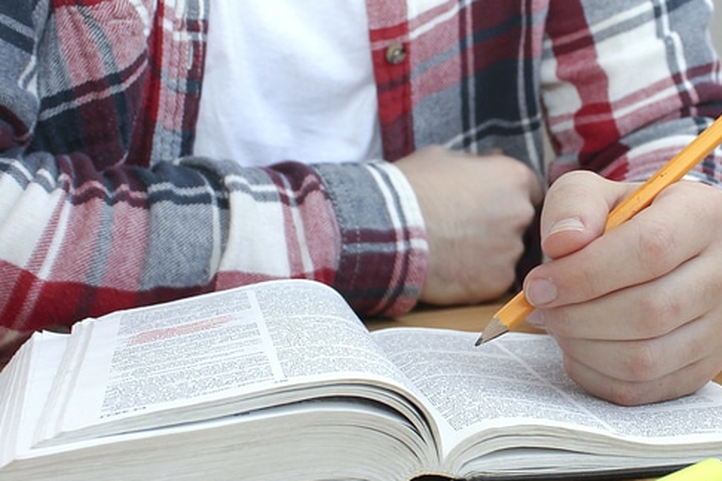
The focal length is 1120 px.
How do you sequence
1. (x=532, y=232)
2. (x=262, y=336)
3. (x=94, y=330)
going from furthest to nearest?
(x=532, y=232), (x=94, y=330), (x=262, y=336)

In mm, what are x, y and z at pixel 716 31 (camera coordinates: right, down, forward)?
(663, -391, 2039)

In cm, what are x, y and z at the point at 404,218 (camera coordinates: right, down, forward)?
(3, -2, 81)

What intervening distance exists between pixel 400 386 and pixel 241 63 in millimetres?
590

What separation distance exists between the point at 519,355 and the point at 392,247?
0.18 m

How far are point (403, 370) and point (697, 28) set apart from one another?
532 millimetres

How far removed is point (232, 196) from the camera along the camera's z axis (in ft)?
2.57

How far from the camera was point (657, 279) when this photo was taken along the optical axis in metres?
0.57

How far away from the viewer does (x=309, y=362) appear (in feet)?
1.58

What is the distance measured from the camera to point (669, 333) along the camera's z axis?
0.56m

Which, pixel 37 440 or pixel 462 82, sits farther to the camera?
pixel 462 82

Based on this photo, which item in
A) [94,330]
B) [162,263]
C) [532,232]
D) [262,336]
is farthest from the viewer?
[532,232]

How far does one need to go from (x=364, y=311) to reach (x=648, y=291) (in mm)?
307

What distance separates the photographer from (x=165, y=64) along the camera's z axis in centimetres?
92

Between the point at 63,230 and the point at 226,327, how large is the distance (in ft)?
0.77

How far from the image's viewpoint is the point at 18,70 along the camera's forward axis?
801 millimetres

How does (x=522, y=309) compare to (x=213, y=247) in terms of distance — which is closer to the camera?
(x=522, y=309)

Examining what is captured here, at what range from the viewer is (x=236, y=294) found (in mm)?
644

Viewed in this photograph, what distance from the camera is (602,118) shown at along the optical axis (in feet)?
3.17

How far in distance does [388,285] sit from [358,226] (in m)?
0.05

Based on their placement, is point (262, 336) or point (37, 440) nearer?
point (37, 440)

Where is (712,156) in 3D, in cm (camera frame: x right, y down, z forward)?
(26, -6, 80)

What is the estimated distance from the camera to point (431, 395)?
1.75 feet
